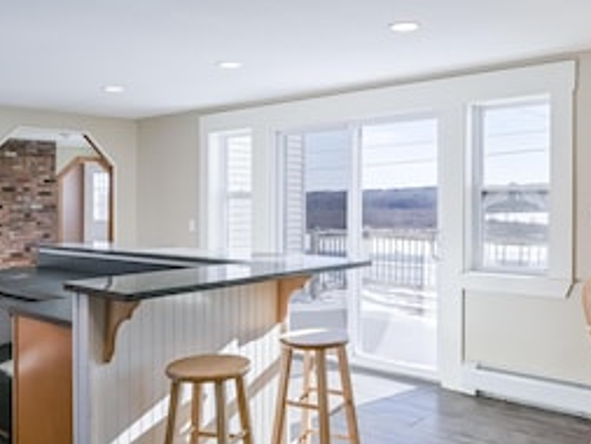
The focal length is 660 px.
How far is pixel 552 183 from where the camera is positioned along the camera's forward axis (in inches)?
162

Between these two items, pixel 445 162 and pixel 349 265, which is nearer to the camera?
pixel 349 265

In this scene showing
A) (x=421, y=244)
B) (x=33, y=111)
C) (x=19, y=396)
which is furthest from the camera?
(x=33, y=111)

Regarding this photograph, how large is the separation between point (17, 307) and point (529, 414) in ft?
9.89

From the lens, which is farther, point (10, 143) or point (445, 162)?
point (10, 143)

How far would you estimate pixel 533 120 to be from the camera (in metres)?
4.33

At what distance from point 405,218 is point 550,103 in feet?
4.71

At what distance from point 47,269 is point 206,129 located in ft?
7.67

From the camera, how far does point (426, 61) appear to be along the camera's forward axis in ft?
14.2

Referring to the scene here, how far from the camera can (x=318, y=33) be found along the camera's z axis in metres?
3.65

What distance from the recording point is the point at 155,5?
321cm

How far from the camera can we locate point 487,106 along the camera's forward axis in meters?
4.56

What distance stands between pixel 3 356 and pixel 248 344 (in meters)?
1.66

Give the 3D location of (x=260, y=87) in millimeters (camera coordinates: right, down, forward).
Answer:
(-256, -1079, 5343)

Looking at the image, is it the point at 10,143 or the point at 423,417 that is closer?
the point at 423,417

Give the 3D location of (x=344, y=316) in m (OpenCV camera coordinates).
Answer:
(0.43, 0.79, 5.49)

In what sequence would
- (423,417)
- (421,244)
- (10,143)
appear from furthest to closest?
1. (10,143)
2. (421,244)
3. (423,417)

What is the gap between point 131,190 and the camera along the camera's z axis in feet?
24.2

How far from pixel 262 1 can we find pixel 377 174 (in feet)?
7.98

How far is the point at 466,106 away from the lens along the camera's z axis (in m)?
4.57

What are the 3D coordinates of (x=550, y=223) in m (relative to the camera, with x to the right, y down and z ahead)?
(1.66, 0.01, 4.13)

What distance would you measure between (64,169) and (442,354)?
6019 millimetres

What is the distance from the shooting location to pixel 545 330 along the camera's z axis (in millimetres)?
4160
